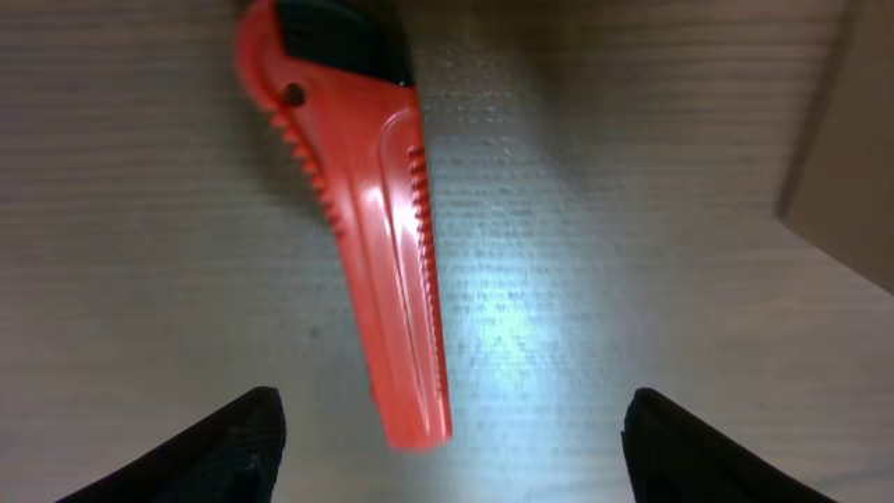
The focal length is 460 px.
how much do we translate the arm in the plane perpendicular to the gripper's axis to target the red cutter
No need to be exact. 25 millimetres to the left; 65 millimetres up.
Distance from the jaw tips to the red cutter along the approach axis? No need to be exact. 29 millimetres.
